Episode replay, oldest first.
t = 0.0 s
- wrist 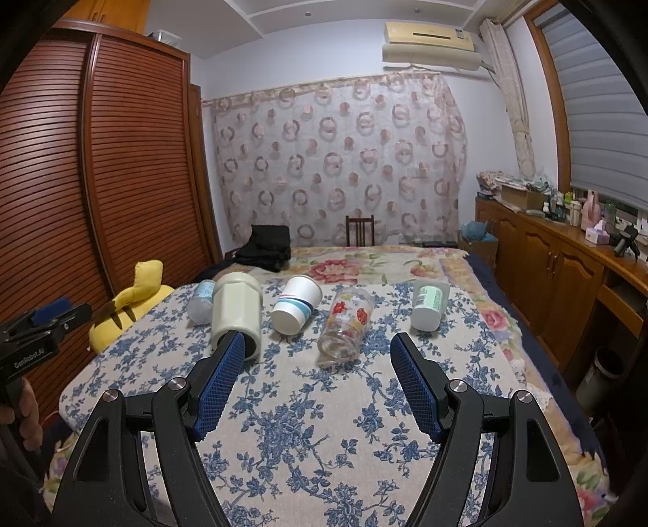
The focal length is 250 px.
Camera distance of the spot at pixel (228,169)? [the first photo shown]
The distance between the lens and the spot at pixel (228,169) is 2143 millimeters.
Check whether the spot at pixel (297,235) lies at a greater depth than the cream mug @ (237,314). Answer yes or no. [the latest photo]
Yes
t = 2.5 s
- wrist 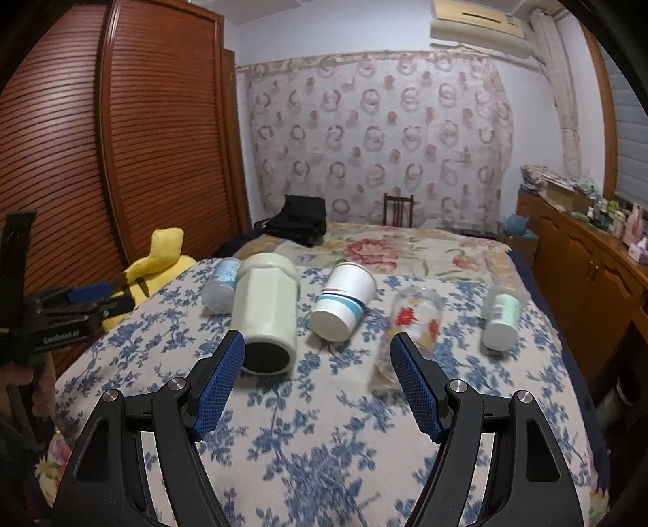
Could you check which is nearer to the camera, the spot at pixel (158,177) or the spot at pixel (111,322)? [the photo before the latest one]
For the spot at pixel (158,177) versus the spot at pixel (111,322), closer to the camera is the spot at pixel (111,322).
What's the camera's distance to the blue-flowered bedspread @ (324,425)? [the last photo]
The picture puts the blue-flowered bedspread @ (324,425) at a depth of 194 millimeters.
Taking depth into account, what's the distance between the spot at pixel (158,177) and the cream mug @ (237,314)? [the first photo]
The straight-line distance between the spot at pixel (158,177) and the cream mug @ (237,314) is 1068 millimeters.
